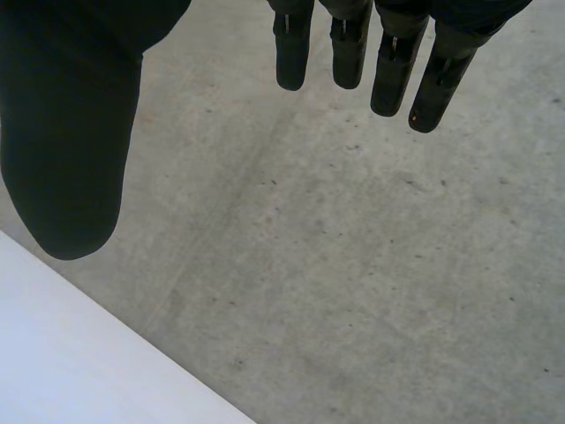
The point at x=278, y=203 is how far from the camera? 0.721 meters.
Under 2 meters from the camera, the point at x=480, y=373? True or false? True.
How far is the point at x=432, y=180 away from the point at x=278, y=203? 0.306 meters.
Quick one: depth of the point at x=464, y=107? 0.680 meters.
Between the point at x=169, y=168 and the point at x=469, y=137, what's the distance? 0.622 meters.
